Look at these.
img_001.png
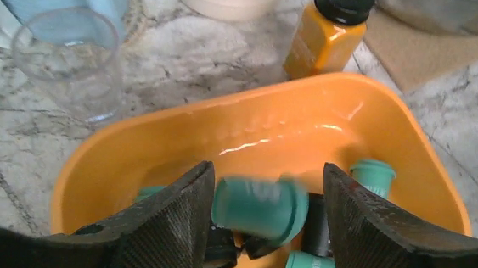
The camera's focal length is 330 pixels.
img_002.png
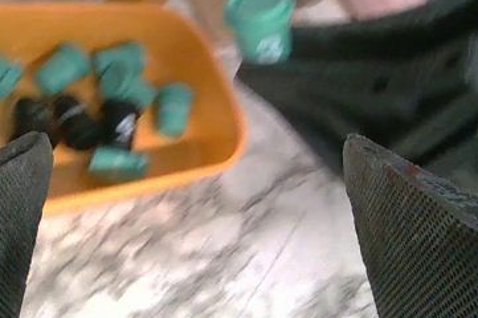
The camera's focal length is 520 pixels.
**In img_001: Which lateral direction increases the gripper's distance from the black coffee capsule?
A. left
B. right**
A

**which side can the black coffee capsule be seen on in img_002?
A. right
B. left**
B

